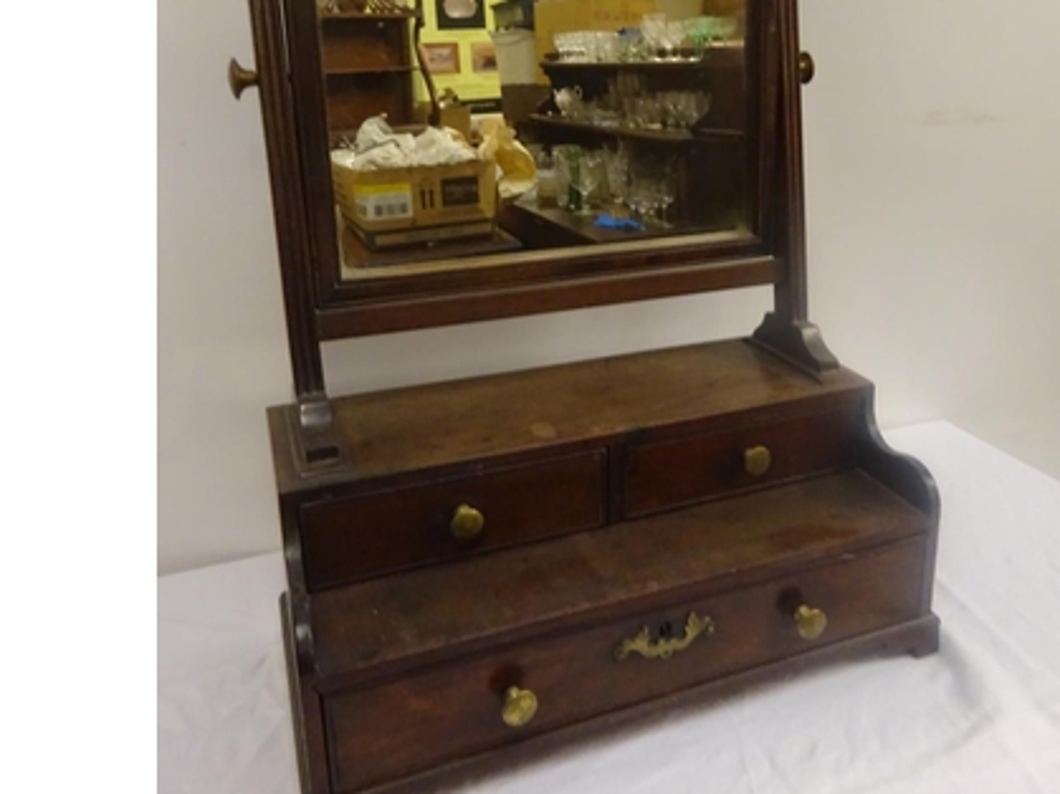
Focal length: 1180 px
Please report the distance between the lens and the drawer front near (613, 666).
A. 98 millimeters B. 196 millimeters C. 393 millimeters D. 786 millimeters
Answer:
D. 786 millimeters
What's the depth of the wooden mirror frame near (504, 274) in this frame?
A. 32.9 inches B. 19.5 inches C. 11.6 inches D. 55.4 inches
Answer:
A. 32.9 inches
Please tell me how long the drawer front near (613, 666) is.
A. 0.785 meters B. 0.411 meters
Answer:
B. 0.411 meters
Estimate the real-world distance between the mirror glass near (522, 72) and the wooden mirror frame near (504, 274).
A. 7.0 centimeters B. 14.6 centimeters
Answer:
B. 14.6 centimeters
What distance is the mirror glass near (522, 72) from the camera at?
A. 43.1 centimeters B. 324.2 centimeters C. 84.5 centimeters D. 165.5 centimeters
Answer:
C. 84.5 centimeters
